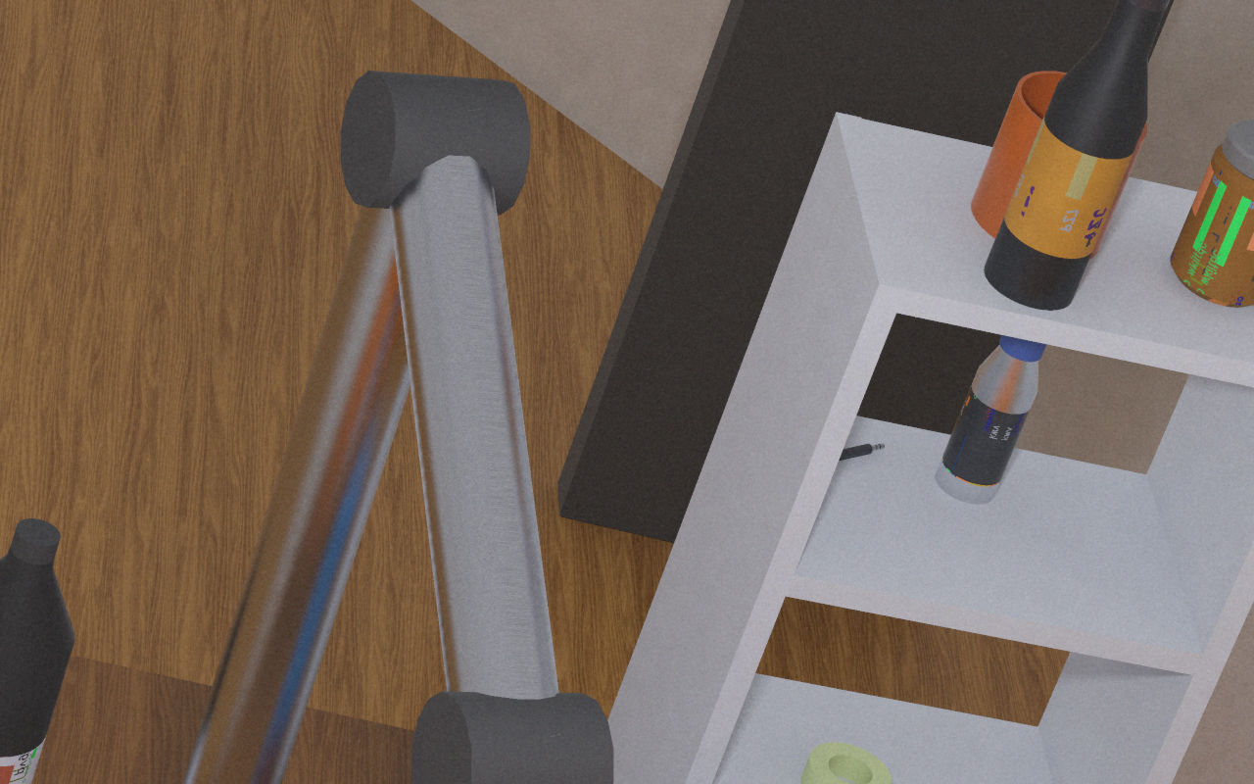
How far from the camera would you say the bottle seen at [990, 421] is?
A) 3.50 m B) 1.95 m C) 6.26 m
A
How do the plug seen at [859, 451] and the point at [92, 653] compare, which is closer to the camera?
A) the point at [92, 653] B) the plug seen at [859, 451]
B
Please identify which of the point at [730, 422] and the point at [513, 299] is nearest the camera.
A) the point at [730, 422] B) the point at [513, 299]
A
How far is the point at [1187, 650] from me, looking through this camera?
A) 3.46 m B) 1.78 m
A
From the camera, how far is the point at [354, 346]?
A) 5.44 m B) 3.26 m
B
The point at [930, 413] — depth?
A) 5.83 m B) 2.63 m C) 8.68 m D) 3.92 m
A
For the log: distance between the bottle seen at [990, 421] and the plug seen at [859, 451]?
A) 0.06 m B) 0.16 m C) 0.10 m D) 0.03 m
C
